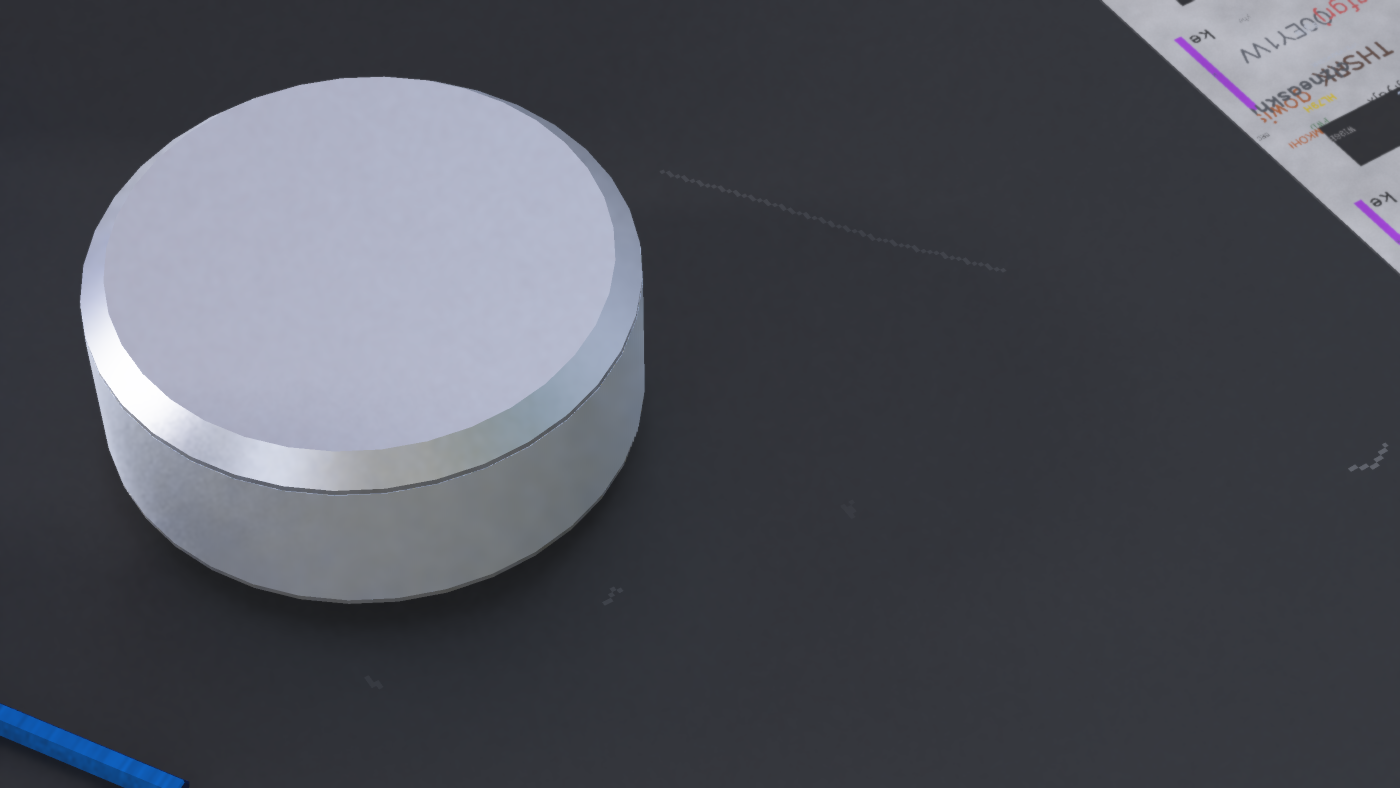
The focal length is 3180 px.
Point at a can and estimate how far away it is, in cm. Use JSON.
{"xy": [367, 338], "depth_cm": 46.8}
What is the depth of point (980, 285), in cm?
52.3
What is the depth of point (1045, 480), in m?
0.496
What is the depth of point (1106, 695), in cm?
47.0
